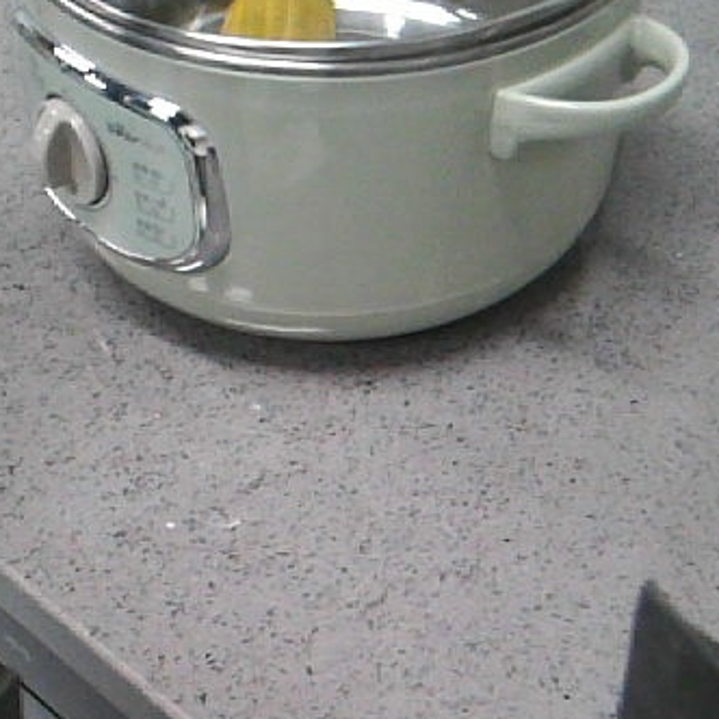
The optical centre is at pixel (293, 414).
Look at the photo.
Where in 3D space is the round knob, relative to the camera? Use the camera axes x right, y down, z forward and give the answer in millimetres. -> -80, -94, 377
